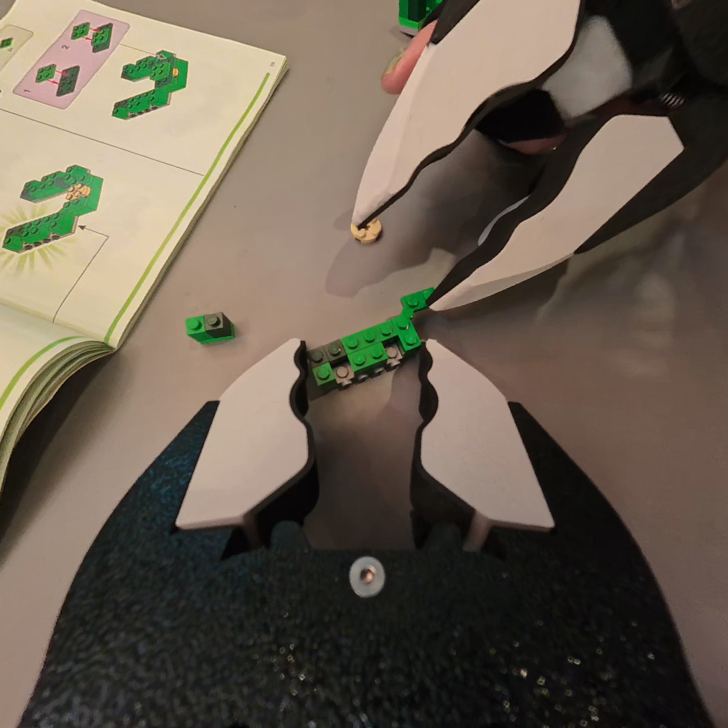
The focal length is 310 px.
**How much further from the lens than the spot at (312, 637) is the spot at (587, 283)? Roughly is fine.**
12 centimetres

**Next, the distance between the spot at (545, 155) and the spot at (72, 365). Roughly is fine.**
26 centimetres

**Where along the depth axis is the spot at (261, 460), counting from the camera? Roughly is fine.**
7 centimetres

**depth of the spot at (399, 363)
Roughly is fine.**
14 centimetres

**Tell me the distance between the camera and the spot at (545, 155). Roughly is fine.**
18 centimetres

